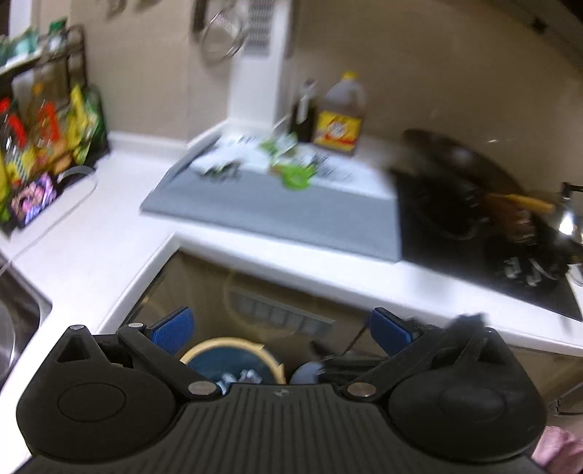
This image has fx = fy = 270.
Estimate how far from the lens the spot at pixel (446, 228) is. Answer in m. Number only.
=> 0.568
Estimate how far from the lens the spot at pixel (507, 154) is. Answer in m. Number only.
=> 0.661
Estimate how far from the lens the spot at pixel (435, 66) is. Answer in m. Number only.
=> 0.599
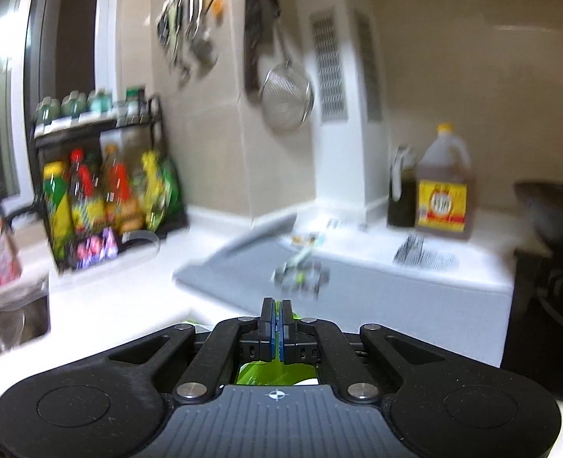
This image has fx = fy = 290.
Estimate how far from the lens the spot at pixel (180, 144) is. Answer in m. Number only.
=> 0.772
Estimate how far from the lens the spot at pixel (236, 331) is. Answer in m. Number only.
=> 0.088
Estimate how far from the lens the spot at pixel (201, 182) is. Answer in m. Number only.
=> 0.741
